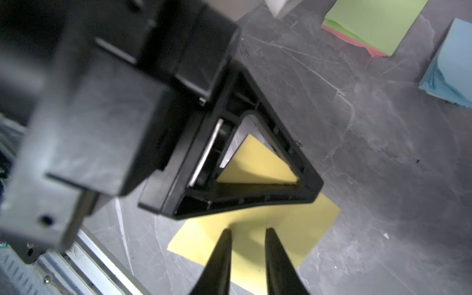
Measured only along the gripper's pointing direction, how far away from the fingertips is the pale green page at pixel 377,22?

The forward distance from the fingertips along the gripper's pointing direction to the pale green page at pixel 377,22 is 0.140 m.

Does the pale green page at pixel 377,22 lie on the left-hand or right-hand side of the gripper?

The pale green page at pixel 377,22 lies to the gripper's right.

